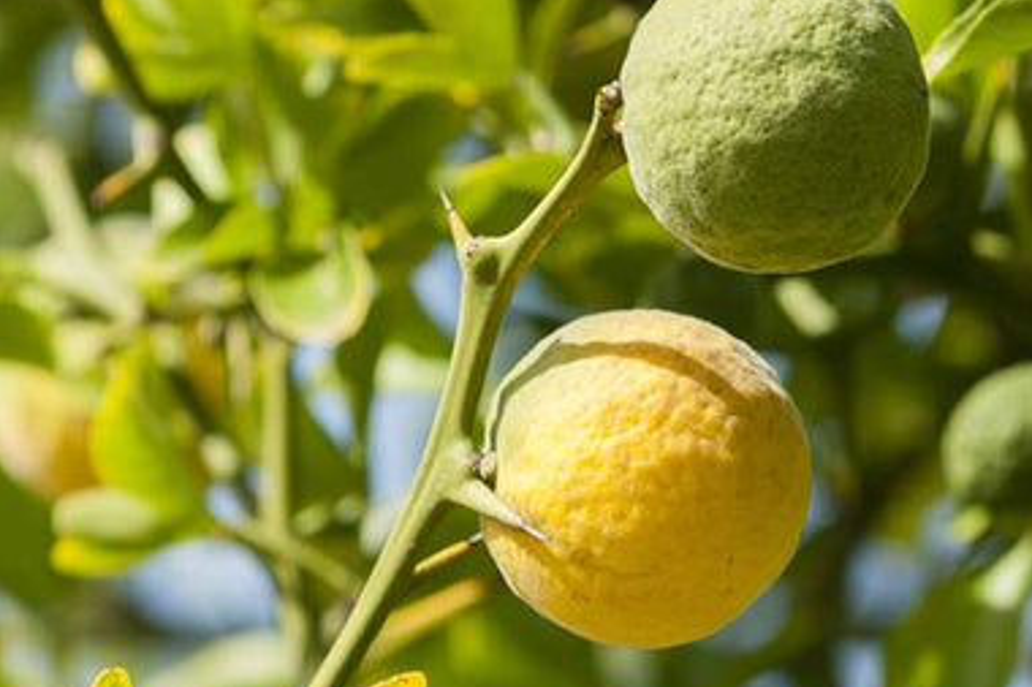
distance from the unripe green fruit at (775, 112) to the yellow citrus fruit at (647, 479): 4.9 cm
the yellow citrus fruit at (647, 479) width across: 4.2 cm
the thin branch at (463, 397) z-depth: 55.5 cm
